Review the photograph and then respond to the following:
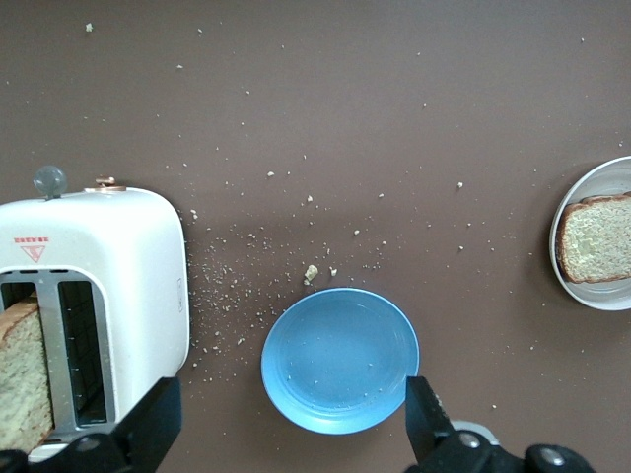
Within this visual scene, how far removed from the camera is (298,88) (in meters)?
0.432

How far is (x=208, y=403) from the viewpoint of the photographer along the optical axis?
49.4 centimetres

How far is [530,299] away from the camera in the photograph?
1.661 feet

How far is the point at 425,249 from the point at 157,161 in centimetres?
33.7

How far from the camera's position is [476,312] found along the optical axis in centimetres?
50.3

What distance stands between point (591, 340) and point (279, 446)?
455 mm

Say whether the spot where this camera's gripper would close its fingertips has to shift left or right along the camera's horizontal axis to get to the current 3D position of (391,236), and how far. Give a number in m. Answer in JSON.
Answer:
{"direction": "right", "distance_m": 0.101}

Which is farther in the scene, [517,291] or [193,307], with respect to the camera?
[517,291]

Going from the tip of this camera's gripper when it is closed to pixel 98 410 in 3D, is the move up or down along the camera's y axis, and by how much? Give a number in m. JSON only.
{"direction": "down", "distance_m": 0.085}

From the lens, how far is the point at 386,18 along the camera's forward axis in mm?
426

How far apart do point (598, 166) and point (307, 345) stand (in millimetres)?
434

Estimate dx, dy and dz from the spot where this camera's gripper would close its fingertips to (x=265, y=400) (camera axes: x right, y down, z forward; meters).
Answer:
(-0.059, 0.148, 0.336)

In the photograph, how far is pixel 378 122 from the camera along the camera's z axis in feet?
1.463

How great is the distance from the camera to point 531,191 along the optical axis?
18.82 inches

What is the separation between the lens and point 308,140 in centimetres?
44.3

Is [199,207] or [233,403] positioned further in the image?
[233,403]

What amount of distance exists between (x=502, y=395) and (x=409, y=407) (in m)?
0.473

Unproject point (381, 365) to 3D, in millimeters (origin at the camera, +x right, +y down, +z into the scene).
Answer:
(81, 162, 497)

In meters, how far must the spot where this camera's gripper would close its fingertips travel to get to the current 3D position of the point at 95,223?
0.216

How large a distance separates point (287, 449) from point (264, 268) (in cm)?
25.7

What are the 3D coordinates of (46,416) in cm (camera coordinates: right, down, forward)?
(-22.1, 14.3, 30.8)

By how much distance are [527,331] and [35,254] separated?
1.832ft

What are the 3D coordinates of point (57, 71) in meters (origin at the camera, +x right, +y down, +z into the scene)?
(-0.280, -0.182, 0.406)

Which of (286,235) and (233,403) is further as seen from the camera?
(233,403)

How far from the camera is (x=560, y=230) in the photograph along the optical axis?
466mm
